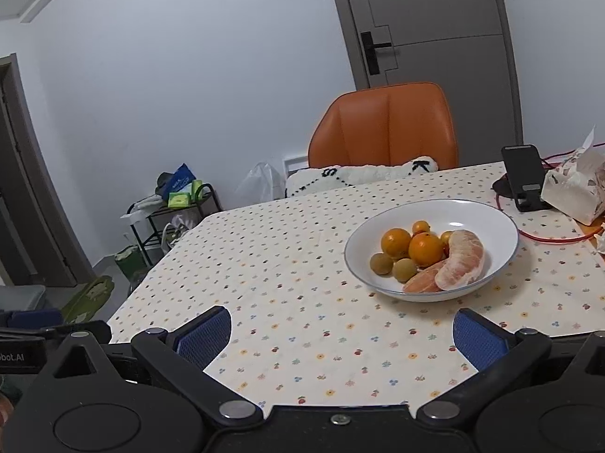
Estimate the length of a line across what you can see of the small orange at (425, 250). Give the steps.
Real size: about 3.8 cm
Endpoints: (415, 261), (437, 237)
Apparent size = sqrt((437 - 415)^2 + (261 - 237)^2) = 33 px
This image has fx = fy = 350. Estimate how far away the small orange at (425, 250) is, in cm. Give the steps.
Distance from the camera = focal length * real size / apparent size = 350 * 3.8 / 33 = 40.3 cm
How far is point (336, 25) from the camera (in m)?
1.619
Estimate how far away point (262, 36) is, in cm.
167.8
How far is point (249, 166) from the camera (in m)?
2.036
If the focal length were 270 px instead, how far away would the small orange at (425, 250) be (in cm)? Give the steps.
Distance from the camera = focal length * real size / apparent size = 270 * 3.8 / 33 = 31.1 cm
